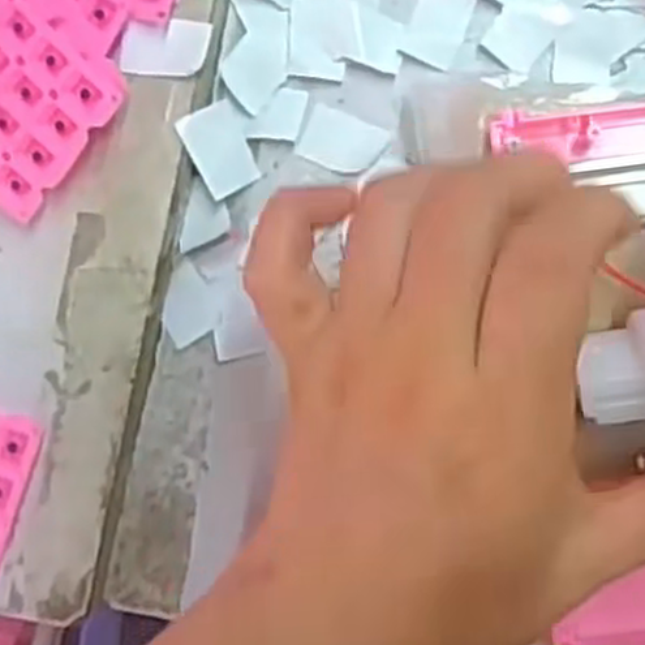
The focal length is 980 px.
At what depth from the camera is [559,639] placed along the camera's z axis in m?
0.299

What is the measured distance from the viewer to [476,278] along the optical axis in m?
0.219

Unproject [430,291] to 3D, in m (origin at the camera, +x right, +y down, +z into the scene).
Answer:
(0.025, -0.007, 0.226)

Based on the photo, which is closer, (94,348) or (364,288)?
(364,288)

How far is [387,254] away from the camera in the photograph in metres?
0.235

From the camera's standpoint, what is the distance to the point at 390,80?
34.0 centimetres

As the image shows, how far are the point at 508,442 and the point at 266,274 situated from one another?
0.247 feet

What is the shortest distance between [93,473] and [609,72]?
0.727ft

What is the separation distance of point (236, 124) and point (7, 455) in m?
0.132

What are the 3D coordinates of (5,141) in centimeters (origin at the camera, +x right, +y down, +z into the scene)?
(-10.1, -6.0, 32.8)

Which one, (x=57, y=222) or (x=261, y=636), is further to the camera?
(x=57, y=222)

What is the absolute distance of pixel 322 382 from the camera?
24.3 cm

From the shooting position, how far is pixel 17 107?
0.323 meters

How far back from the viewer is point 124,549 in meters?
0.359

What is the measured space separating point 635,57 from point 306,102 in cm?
11.7

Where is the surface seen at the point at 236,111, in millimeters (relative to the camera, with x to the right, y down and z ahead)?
(-30, -74, 344)

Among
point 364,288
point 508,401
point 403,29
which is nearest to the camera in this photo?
point 508,401

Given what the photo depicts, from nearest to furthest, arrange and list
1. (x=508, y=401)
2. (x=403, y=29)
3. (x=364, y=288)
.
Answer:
(x=508, y=401), (x=364, y=288), (x=403, y=29)

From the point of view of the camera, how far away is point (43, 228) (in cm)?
34.9

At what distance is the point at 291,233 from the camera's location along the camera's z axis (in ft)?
0.819

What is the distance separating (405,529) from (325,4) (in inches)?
7.71

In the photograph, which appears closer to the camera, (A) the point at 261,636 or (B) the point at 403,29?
(A) the point at 261,636
